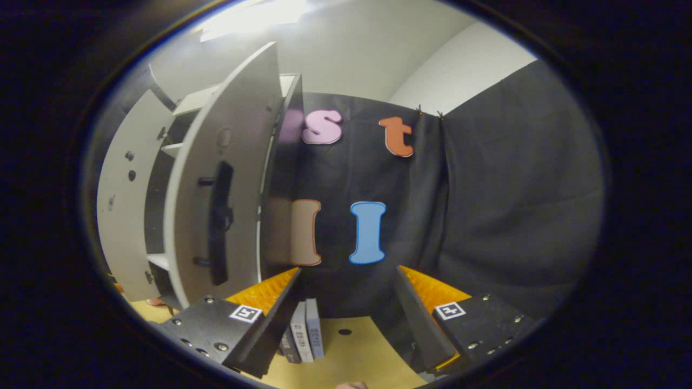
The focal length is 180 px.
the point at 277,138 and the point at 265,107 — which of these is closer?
the point at 265,107

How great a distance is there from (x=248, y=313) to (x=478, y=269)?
803 mm

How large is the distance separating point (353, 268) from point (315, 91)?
90.76 inches

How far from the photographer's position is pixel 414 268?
0.737 meters

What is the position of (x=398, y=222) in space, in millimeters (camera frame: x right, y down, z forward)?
(235, 126, 777)

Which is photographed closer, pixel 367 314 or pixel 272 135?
pixel 272 135

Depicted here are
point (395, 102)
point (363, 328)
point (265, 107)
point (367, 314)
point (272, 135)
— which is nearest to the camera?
point (265, 107)

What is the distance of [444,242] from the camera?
75.9cm

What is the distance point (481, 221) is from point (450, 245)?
8.62 inches

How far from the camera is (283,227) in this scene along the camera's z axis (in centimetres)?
52.6

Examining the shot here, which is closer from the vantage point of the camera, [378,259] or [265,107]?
[265,107]

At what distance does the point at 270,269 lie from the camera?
356 mm

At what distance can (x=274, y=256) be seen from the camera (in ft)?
1.332

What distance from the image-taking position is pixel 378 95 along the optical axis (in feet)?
6.420

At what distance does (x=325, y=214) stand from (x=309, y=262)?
240mm

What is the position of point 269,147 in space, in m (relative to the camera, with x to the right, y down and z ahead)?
(-0.193, -0.145, 0.379)

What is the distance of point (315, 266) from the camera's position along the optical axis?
0.678 m

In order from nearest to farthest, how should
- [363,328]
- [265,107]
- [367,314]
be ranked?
[265,107] < [363,328] < [367,314]

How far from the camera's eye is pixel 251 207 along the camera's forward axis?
312 mm

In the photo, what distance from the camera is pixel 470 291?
0.504m

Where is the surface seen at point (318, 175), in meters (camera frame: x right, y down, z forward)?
(-0.130, -0.115, 0.745)

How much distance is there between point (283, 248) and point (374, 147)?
659mm

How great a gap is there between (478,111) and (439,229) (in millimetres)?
742
